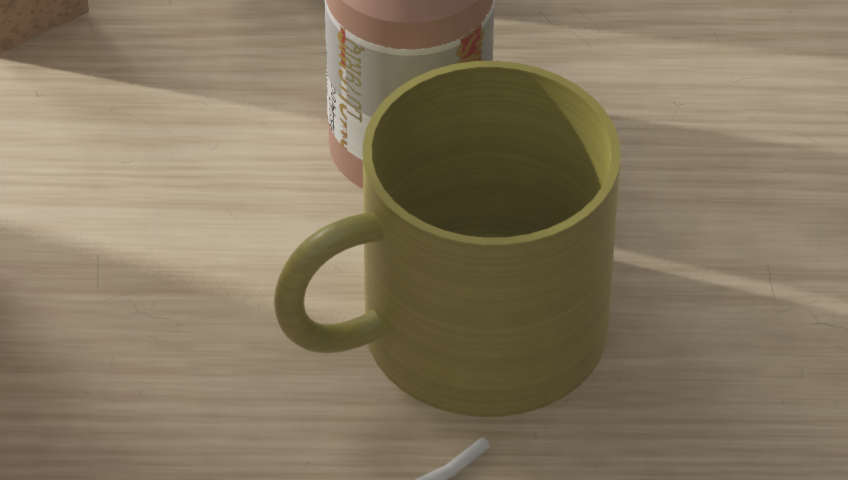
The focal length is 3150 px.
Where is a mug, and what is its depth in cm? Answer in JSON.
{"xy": [473, 291], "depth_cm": 101.8}
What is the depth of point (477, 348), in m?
1.038
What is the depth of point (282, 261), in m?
1.112
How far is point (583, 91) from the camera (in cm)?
104.8
